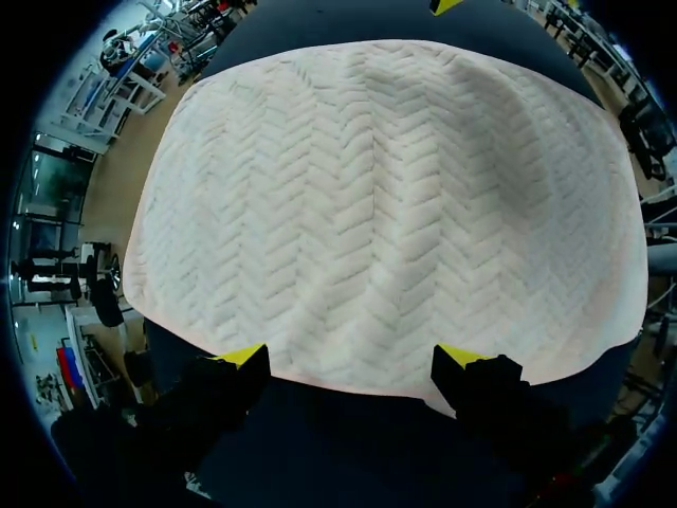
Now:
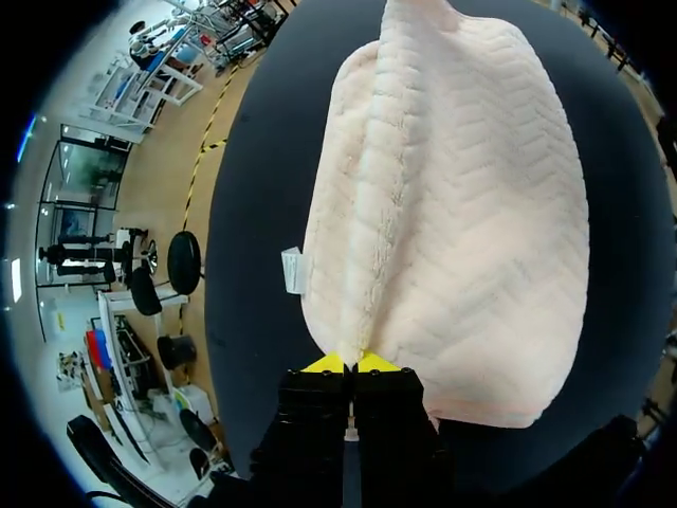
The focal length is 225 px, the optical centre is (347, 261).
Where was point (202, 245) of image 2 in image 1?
hidden
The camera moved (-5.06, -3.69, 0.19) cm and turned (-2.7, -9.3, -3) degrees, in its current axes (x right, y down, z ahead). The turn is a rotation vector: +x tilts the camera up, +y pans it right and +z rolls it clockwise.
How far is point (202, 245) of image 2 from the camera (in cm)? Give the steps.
Match in image 1: hidden, so can't triangulate
Depth by eye: about 122.3 cm
